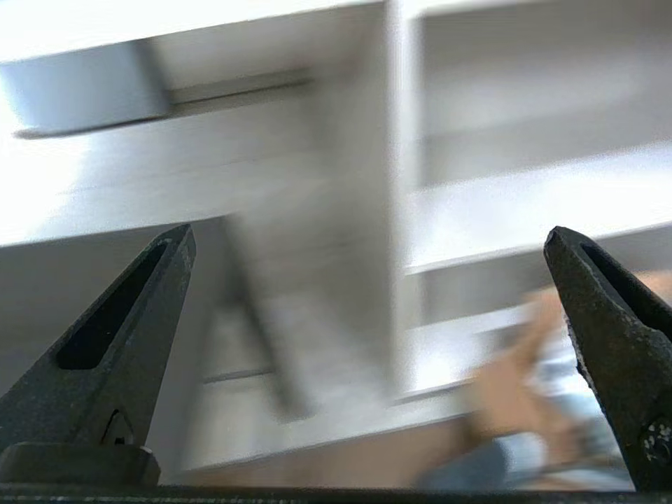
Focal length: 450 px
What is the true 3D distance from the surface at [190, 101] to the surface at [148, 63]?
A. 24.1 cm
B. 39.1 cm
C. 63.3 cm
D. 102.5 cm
A. 24.1 cm

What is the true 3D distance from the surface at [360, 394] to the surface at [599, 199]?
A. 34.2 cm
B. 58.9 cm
B. 58.9 cm

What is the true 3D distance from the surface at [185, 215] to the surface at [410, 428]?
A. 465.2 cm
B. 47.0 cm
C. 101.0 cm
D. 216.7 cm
C. 101.0 cm

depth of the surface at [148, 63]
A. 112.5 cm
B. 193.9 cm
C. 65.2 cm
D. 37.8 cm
B. 193.9 cm

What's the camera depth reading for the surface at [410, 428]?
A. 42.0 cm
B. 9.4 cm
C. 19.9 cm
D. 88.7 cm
D. 88.7 cm

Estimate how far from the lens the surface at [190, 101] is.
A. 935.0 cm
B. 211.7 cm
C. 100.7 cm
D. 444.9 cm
B. 211.7 cm

